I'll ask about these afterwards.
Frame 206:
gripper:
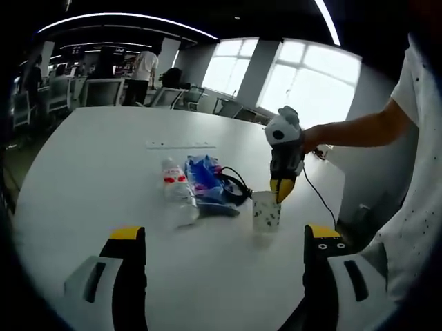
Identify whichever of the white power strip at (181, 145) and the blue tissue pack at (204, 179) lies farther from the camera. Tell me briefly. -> The white power strip, by depth.
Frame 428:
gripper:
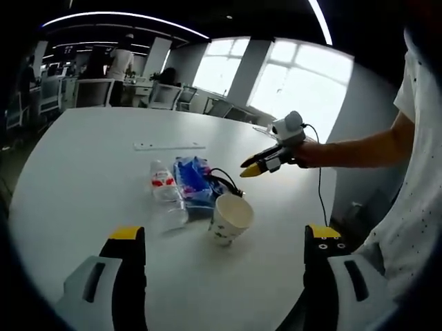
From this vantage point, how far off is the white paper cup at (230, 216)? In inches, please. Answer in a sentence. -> The white paper cup at (230, 216) sits about 8.6 in away.
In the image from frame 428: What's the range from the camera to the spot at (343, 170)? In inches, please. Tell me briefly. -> About 67.7 in.
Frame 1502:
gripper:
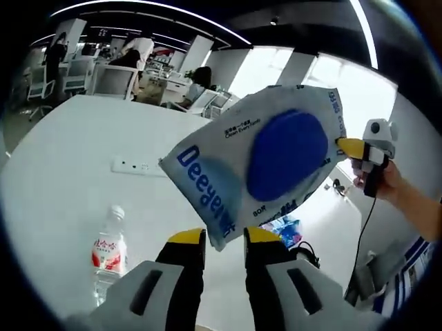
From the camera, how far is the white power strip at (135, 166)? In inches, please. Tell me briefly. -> 12.8 in from the camera.
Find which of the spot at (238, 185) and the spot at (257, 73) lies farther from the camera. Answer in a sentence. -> The spot at (257, 73) is the more distant one.
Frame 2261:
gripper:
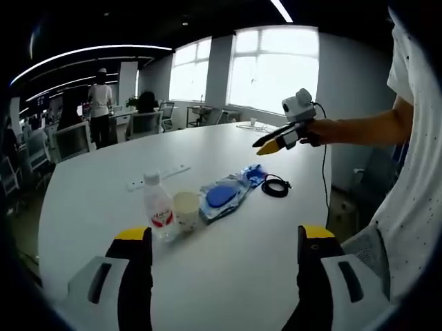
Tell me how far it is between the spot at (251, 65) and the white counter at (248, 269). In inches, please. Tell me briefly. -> Roughly 117.9 in in a straight line.
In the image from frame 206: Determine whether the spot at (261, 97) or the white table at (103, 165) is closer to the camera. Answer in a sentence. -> The nearer one is the white table at (103, 165).
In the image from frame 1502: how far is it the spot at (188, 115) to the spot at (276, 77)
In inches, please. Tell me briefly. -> Roughly 115.6 in in a straight line.
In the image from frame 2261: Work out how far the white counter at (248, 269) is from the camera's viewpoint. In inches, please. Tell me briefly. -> 9.7 in from the camera.
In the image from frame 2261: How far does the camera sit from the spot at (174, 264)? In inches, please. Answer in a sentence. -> I'd estimate 9.5 in.
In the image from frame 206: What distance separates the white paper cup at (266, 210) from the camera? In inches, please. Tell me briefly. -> Depth: 10.5 in.
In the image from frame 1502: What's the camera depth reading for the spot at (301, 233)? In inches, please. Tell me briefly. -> Roughly 15.6 in from the viewpoint.
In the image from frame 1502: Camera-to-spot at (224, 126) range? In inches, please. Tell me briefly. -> 3.9 in.
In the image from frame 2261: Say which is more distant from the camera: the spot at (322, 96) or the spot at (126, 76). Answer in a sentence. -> The farther one is the spot at (126, 76).
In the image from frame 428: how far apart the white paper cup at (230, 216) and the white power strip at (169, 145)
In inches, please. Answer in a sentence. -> I get 15.7 in.
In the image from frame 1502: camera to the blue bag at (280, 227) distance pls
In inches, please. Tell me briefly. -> 13.1 in from the camera.
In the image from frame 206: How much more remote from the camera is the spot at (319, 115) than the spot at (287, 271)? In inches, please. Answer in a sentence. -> It's 69.1 in deeper.
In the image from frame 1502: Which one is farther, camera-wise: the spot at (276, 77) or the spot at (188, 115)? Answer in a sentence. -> The spot at (276, 77) is farther.
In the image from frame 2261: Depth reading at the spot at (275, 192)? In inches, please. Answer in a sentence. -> It's roughly 19.5 in from the lens.
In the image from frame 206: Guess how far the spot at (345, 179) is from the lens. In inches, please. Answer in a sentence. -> The camera is 66.4 in from the spot at (345, 179).
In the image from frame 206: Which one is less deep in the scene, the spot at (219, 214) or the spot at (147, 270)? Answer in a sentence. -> The closer one is the spot at (147, 270).
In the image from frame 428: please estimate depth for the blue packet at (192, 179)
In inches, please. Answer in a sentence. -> The depth is 13.4 in.
